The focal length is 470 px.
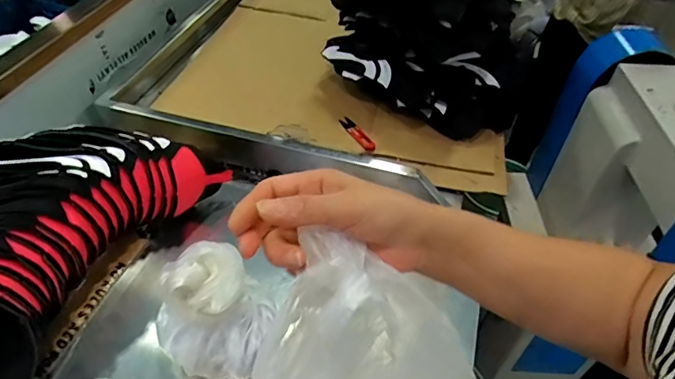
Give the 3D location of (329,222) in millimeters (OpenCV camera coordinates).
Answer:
(-5, 21, 302)

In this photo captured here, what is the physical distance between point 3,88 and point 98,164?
10.85 inches

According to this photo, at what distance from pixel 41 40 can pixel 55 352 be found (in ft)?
1.701

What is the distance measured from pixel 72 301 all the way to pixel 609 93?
837 millimetres

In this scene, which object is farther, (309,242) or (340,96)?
(340,96)

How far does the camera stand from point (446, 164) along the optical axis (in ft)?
2.651

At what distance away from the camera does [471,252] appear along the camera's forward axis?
334 millimetres

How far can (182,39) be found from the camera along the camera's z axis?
1.084m

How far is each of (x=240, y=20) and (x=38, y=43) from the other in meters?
0.482

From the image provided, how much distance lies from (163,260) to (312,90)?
0.474 meters

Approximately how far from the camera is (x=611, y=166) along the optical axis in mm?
721

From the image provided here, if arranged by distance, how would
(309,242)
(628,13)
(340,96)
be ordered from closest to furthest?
(309,242)
(340,96)
(628,13)

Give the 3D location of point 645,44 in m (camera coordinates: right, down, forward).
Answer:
(0.484, -0.228, 0.746)

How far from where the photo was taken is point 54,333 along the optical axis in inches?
23.82

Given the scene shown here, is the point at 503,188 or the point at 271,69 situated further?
the point at 271,69

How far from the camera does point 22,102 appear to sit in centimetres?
77.2

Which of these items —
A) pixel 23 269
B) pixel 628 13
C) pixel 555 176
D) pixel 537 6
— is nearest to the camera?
pixel 23 269

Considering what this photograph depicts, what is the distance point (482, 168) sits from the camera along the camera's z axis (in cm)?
79.9

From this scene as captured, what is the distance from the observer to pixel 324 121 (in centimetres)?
90.4

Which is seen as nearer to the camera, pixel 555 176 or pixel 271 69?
pixel 555 176

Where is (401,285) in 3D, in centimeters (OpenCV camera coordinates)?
(4.1, 6.1, 30.3)

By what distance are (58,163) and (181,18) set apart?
603 millimetres

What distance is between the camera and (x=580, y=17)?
4.173ft
